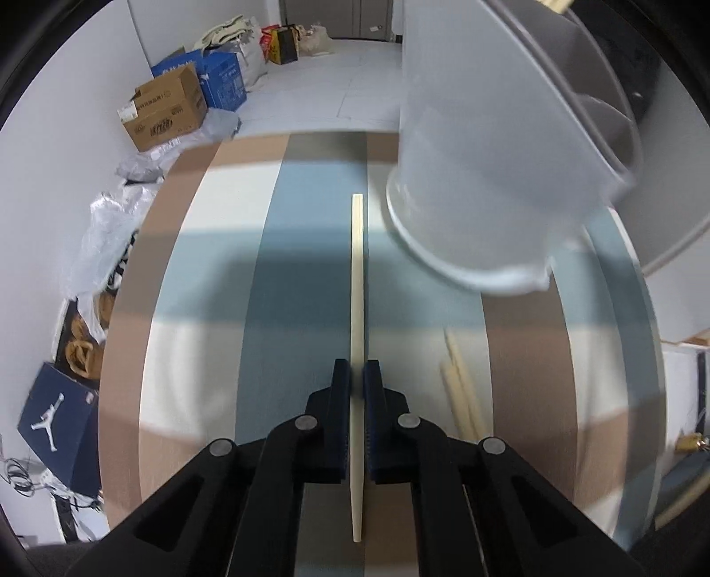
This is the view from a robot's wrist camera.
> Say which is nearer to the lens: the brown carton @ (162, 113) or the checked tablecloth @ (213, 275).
the checked tablecloth
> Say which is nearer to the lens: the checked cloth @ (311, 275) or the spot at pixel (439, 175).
the spot at pixel (439, 175)
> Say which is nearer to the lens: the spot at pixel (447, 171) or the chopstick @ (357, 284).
the spot at pixel (447, 171)
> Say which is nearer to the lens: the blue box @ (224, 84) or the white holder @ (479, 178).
the white holder
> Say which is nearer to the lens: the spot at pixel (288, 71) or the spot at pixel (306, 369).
the spot at pixel (306, 369)
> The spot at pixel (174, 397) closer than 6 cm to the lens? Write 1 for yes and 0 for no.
0
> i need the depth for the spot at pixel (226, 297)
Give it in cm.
around 14 cm
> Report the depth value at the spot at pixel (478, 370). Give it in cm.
around 12 cm
